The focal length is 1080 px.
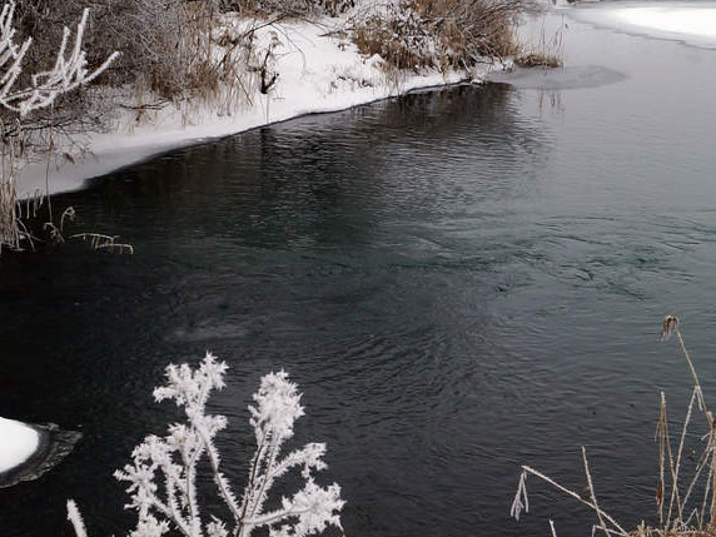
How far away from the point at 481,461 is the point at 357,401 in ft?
3.41

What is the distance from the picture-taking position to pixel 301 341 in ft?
24.9

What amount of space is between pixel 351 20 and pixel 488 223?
832 cm

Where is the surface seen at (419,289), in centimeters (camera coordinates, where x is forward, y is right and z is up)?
(865, 50, -17)

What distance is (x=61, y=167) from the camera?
469 inches

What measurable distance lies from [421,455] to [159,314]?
2787 millimetres

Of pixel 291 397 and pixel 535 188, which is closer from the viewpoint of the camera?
pixel 291 397

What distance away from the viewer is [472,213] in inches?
424

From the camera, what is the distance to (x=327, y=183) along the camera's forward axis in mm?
11752

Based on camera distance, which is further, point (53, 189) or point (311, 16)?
point (311, 16)

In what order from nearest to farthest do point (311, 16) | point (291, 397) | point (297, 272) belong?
point (291, 397) → point (297, 272) → point (311, 16)

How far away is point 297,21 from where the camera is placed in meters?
17.2

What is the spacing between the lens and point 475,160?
1286 centimetres

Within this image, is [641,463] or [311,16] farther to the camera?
[311,16]

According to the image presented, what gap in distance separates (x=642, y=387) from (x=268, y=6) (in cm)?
1119

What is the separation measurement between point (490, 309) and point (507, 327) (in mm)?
375

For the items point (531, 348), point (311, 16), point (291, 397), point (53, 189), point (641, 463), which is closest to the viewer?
point (291, 397)

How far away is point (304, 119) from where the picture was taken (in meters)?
15.3

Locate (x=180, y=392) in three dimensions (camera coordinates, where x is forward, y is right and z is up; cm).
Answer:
(261, -41, -29)

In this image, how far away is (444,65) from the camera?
18366 mm

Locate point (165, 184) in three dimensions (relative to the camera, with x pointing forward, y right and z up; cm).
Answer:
(1164, -201, 89)

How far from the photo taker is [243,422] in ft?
20.8

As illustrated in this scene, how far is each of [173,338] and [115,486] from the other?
6.58 feet
